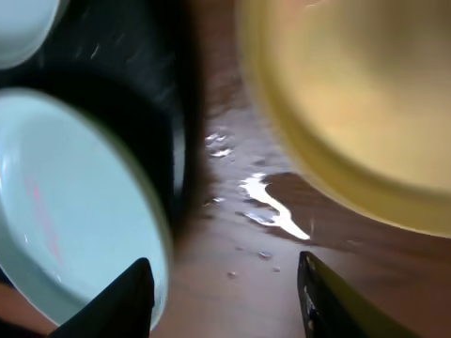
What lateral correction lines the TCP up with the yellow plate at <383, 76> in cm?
Right by 7.3cm.
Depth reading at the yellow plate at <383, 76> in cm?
Roughly 13.3cm.
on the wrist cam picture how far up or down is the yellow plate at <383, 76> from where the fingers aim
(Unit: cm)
Up by 5.2cm.
